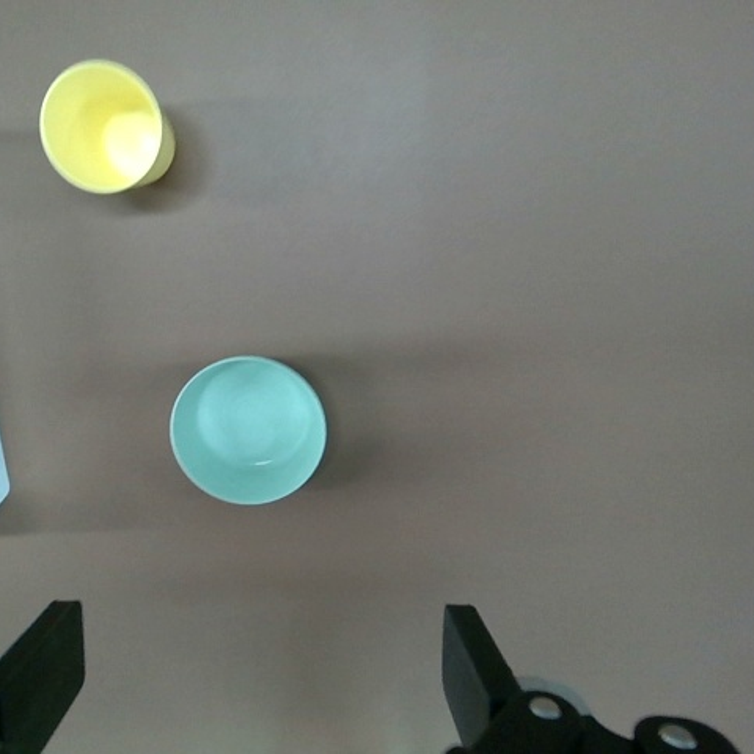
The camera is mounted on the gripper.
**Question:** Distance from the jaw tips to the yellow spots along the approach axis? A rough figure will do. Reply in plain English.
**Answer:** I don't see the yellow spots anywhere in the frame.

